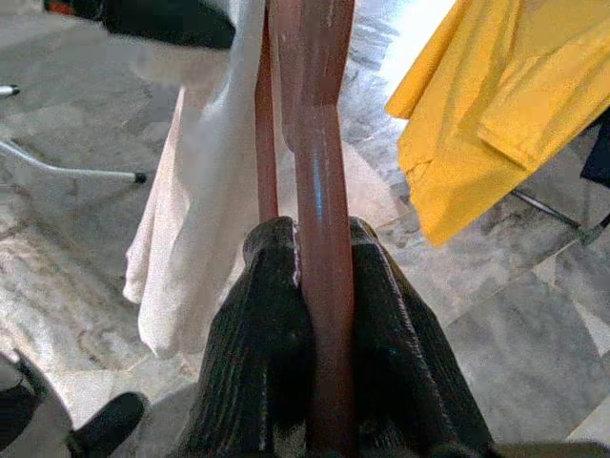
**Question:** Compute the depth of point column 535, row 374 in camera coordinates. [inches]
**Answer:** It's roughly 32.9 inches from the lens.

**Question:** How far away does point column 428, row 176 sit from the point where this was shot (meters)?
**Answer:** Its depth is about 0.796 meters.

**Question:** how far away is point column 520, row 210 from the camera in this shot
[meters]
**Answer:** 1.121 meters, roughly.

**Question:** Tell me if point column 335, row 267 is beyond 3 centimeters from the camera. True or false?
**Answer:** True.

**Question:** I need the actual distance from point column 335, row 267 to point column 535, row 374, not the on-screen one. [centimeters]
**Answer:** Approximately 97.5 centimeters.

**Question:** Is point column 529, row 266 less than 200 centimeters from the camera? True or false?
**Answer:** True.

